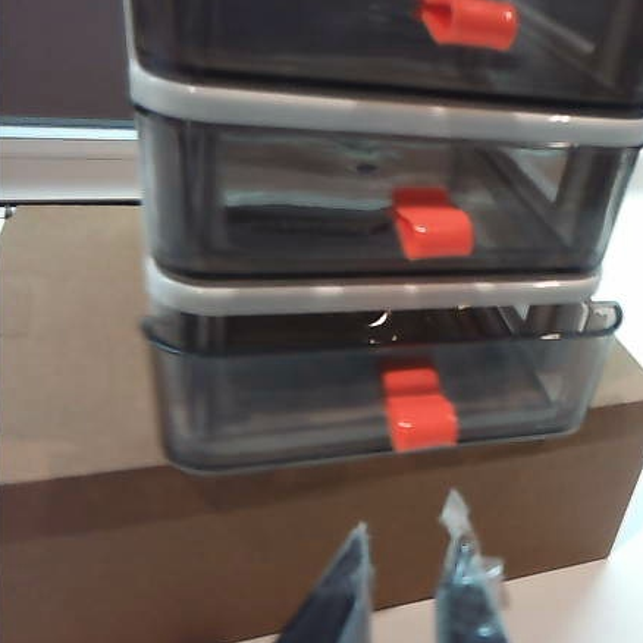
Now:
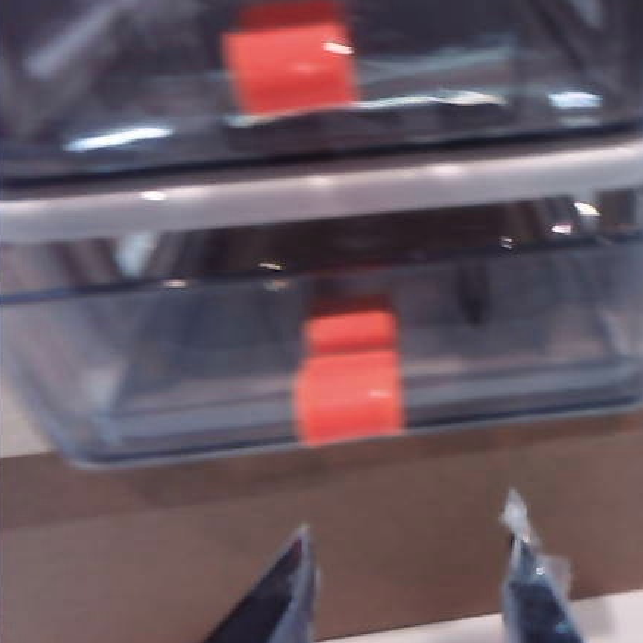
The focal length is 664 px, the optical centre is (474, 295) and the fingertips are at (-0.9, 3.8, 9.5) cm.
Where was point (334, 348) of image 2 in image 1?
[403, 391]
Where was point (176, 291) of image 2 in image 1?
[300, 352]
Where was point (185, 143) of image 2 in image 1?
[332, 259]
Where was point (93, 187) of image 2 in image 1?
[264, 282]
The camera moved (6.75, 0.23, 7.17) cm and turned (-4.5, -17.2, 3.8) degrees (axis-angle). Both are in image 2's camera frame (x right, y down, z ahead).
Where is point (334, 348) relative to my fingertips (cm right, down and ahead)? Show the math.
Match in image 1: (403, 391)
Lens distortion: small
Corrected for the turn = (403, 391) rotated by (4.5, 17.2, -3.8) degrees = (609, 337)
Disparity in x = 609 - 334 = 275 px
Pixels from centre = 609 - 474 = 135 px
Depth = (focal length * move right - pixels from centre * move ahead) / disparity = (664 * 6.75 - 135 * 7.17) / 275 = (4482 - 967.95) / 275 = 3514.05 / 275 = 12.8 cm
Right of the camera = (x - centre x) * depth / focal length = (334 - 474) * 12.8 / 664 = -2.7 cm
Down from the camera = (y - centre y) * depth / focal length = (348 - 295) * 12.8 / 664 = 1.0 cm
Offset = (right, down, depth) - fingertips = (-2.7, 1.0, 12.8) - (-0.9, 3.8, 9.5) = (-1.8, -2.8, 3.3) cm
Would closing now pinch that exact spot? no
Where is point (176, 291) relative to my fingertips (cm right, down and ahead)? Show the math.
Match in image 1: (300, 352)
Lens distortion: small
Corrected for the turn = (300, 352) rotated by (4.5, 17.2, -3.8) degrees = (506, 303)
Disparity in x = 506 - 176 = 330 px
Pixels from centre = 506 - 474 = 32 px
Depth = (focal length * move right - pixels from centre * move ahead) / disparity = (664 * 6.75 - 32 * 7.17) / 330 = (4482 - 229.44) / 330 = 4252.56 / 330 = 12.9 cm
Right of the camera = (x - centre x) * depth / focal length = (176 - 474) * 12.9 / 664 = -5.8 cm
Down from the camera = (y - centre y) * depth / focal length = (291 - 295) * 12.9 / 664 = -0.1 cm
Offset = (right, down, depth) - fingertips = (-5.8, -0.1, 12.9) - (-0.9, 3.8, 9.5) = (-4.9, -3.9, 3.4) cm
Would closing now pinch that exact spot? no
